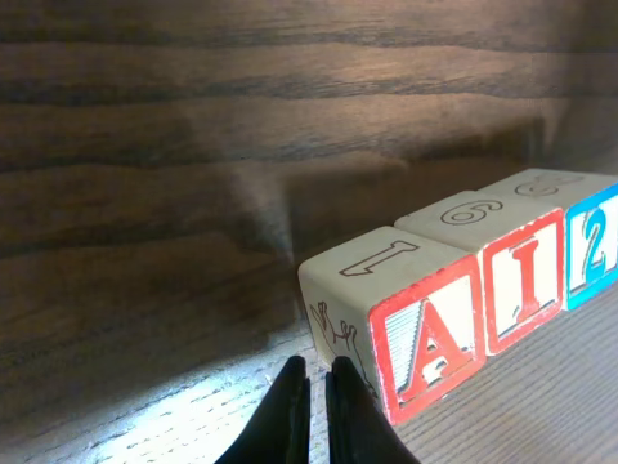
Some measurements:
Putting the cube at [591, 195] into the spot the block at [392, 285] currently occupies means moving it which way in the image, left or right?
=> left
To make the block at [392, 285] bump the cube at [591, 195] by a sideways shove, should the shove go leftward or rightward, as the camera sees it?
=> rightward
If the photo were rotated 90 degrees clockwise, which would be further right: the block at [392, 285] or the cube at [591, 195]?
=> the cube
